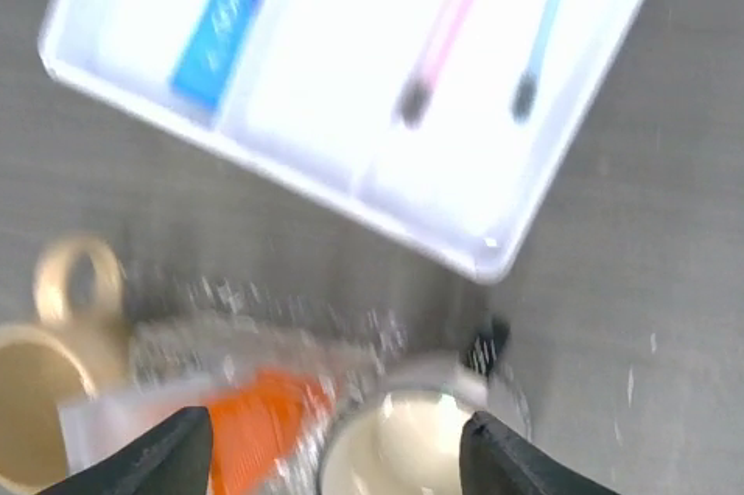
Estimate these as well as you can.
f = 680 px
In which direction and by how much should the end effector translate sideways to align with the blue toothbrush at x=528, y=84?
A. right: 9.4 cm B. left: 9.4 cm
A
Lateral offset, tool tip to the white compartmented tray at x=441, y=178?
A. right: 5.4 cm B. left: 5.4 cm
A
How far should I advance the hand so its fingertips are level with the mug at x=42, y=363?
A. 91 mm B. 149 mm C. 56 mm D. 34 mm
B
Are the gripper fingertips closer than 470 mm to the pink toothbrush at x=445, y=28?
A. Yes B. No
A
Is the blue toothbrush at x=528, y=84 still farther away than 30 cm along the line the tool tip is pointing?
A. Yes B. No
B
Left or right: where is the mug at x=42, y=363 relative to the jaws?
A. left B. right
A
